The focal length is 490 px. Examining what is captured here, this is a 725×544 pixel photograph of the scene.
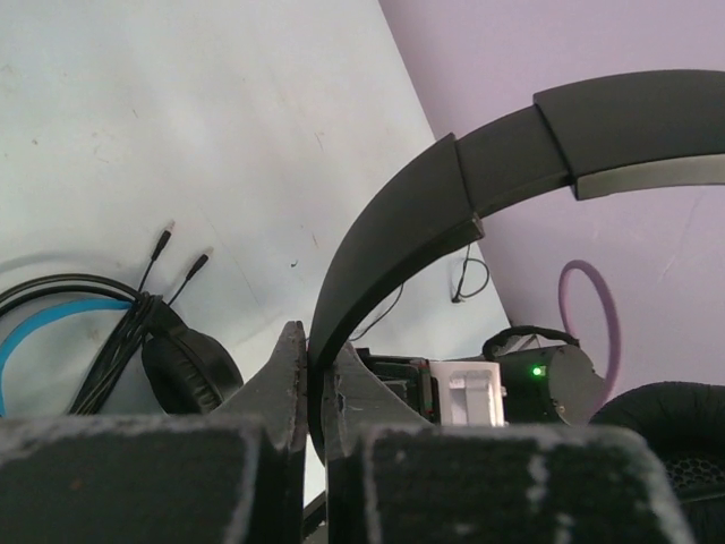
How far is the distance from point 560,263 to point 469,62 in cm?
35.4

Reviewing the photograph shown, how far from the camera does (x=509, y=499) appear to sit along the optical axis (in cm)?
3.2

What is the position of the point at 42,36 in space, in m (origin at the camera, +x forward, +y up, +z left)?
(0.448, 0.230, 0.312)

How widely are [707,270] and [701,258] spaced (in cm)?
1.7

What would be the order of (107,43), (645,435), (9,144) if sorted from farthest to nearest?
(107,43), (9,144), (645,435)

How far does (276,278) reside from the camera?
1.878ft

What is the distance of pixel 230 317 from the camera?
523 mm

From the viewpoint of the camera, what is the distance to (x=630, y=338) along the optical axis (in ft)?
2.563

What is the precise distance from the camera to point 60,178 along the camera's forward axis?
43.5 cm

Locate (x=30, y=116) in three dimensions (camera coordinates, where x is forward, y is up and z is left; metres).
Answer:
(0.428, 0.145, 0.310)

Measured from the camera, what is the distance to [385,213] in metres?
0.090

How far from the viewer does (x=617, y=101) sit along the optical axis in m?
0.076

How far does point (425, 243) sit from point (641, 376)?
848mm

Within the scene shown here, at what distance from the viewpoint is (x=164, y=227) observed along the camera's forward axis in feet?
1.619

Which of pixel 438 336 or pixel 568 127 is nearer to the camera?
pixel 568 127

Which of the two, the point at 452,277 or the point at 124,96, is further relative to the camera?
the point at 452,277

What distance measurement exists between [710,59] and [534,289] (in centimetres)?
39.8

